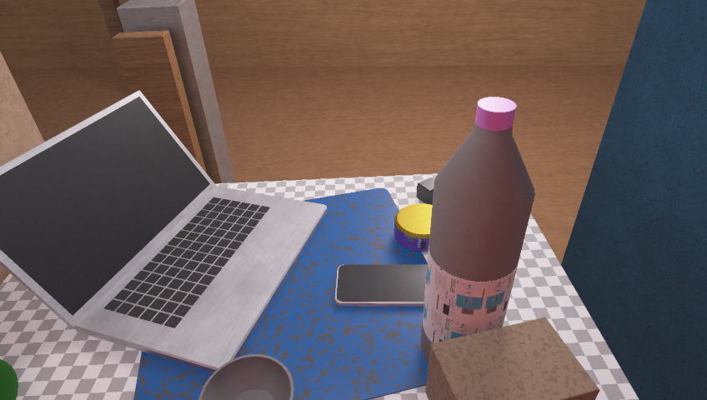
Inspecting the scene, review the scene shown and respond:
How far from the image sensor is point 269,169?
241.1 centimetres

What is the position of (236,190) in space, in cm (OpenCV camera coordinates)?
(-21.2, -1.7, 80.9)

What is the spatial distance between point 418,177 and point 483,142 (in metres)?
0.49

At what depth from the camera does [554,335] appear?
0.45m

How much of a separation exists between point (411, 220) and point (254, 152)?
6.611 feet

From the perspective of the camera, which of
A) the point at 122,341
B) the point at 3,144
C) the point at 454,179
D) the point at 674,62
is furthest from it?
the point at 3,144

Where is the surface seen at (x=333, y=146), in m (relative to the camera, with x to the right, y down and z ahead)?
(-0.119, -0.312, 2.599)

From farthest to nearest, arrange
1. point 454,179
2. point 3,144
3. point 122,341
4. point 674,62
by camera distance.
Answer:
point 3,144 → point 674,62 → point 122,341 → point 454,179

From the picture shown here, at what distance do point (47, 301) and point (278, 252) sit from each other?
29.4 centimetres

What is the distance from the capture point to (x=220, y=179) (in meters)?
1.95

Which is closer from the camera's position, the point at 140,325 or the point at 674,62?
the point at 140,325

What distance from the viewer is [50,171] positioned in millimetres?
602

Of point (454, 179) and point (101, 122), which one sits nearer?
point (454, 179)

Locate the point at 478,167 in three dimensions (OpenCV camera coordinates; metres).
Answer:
(0.103, -0.026, 0.367)

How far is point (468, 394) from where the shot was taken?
0.40m

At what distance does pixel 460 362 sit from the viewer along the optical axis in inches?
16.79

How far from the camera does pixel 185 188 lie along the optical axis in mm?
767

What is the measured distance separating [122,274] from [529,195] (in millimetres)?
555

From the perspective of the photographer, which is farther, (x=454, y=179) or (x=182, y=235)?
(x=182, y=235)

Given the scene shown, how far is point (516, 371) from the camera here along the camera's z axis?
417 mm

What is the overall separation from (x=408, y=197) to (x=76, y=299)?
523 mm

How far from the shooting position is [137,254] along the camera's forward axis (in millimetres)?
666

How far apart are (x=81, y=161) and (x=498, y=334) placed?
1.961 feet
